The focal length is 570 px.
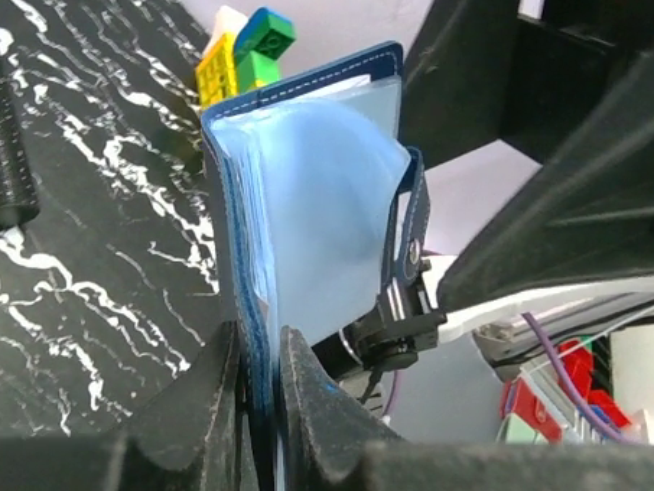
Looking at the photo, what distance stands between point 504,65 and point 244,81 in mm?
381

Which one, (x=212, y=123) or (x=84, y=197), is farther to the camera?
(x=84, y=197)

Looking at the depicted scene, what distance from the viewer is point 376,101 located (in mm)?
190

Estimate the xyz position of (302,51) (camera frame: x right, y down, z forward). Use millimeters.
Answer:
(-31, -235, 696)

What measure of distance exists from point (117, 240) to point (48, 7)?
25.3 cm

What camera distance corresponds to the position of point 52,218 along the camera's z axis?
0.43 meters

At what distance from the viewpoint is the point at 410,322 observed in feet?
1.51

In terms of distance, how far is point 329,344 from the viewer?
20.38 inches

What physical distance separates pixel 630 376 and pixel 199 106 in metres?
2.85

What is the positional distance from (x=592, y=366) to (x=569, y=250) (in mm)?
3024

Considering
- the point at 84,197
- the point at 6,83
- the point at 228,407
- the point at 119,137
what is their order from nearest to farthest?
1. the point at 228,407
2. the point at 6,83
3. the point at 84,197
4. the point at 119,137

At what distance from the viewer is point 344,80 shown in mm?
178

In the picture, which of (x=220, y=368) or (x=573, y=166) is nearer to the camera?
(x=220, y=368)

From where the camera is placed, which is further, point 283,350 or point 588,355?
point 588,355

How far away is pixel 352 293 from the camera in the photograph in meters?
0.21

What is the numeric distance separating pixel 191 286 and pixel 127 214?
3.34 inches

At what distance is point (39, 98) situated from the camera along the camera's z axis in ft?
1.56

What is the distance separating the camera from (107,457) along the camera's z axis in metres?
0.03

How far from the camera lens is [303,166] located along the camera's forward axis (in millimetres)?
174

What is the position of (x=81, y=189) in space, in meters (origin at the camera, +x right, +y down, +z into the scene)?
(-0.208, -0.047, 0.463)

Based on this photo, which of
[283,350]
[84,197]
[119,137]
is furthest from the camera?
[119,137]

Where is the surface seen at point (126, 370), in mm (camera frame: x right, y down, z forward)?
(-154, 96, 419)

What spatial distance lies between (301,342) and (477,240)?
68 mm
